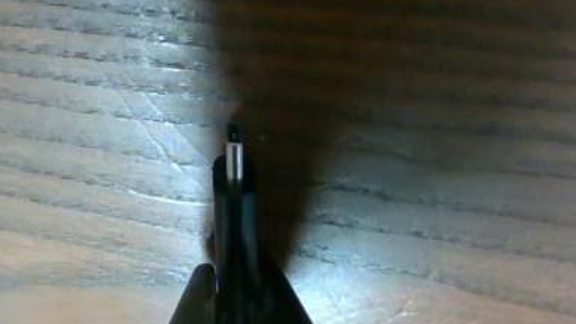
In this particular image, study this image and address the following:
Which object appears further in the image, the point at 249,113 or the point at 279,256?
the point at 279,256

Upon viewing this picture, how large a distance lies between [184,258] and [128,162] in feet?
0.087

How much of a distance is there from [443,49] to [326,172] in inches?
1.03

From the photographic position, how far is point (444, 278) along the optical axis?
9.3cm

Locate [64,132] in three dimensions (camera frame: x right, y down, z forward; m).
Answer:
(-0.039, -0.005, 0.078)

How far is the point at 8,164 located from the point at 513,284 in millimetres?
95

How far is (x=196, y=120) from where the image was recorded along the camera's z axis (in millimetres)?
74

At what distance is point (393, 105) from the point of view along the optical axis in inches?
2.70

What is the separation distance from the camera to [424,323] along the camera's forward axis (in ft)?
0.338

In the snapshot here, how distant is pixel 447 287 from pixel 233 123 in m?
0.052

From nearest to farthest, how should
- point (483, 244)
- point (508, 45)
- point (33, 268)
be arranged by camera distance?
point (508, 45), point (483, 244), point (33, 268)

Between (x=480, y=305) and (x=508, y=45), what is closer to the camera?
(x=508, y=45)

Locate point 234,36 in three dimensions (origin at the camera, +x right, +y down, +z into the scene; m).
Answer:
(-0.007, -0.017, 0.063)

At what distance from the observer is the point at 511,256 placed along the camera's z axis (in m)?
0.087

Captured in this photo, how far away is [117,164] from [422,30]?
54 mm

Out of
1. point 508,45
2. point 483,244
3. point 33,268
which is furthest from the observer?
point 33,268

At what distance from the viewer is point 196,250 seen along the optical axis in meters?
0.096

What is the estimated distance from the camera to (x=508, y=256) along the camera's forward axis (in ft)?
0.286

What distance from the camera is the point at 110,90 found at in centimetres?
7.1

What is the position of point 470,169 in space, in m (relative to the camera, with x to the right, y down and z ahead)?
(0.026, 0.001, 0.075)

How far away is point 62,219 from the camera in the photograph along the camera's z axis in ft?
0.311

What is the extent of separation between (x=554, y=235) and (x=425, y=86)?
36 millimetres

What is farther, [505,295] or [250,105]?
[505,295]
